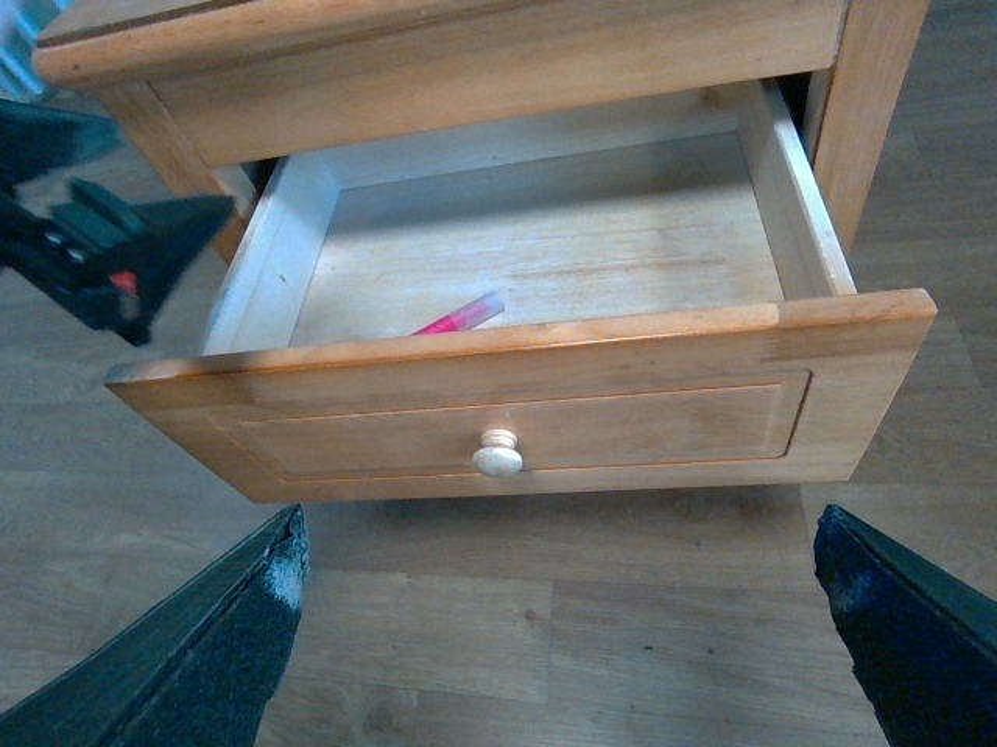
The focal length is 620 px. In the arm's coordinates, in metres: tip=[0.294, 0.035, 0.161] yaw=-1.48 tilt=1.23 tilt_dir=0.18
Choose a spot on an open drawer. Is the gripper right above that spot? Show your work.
Open drawer: pixel (655, 413)
Spot straight below the gripper: below the image
Gap right in the image ≈ 0.030 m
Gap up in the image ≈ 0.127 m
Image right, in the arm's axes = (cos(yaw), sin(yaw)) = (cos(-1.48), sin(-1.48)) = (0.091, -0.996)
Image up, in the arm's axes = (-sin(yaw), cos(yaw)) = (0.996, 0.091)
Move = gap right · image right + gap up · image up = 0.030 · (0.091, -0.996) + 0.127 · (0.996, 0.091) = (0.129, -0.018) m
New position = tip + move = (0.294, 0.035) + (0.129, -0.018) = (0.423, 0.017) m
Distance to move = √(0.129² + (-0.018)²) = 0.130 m
Lined up (within 0.02 m)? 0.130 ≥ 0.02, so no
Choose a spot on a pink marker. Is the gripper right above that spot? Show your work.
Pink marker: pixel (460, 318)
Spot straight below the gripper: below the image
Gap right in the image ≈ -0.076 m
Gap up in the image ≈ 0.236 m
Image right, in the arm's axes = (cos(yaw), sin(yaw)) = (cos(-1.48), sin(-1.48)) = (0.091, -0.996)
Image up, in the arm's axes = (-sin(yaw), cos(yaw)) = (0.996, 0.091)
Move = gap right · image right + gap up · image up = -0.076 · (0.091, -0.996) + 0.236 · (0.996, 0.091) = (0.228, 0.097) m
New position = tip + move = (0.294, 0.035) + (0.228, 0.097) = (0.522, 0.132) m
Distance to move = √(0.228² + 0.097²) = 0.248 m
Lined up (within 0.02 m)? 0.248 ≥ 0.02, so no
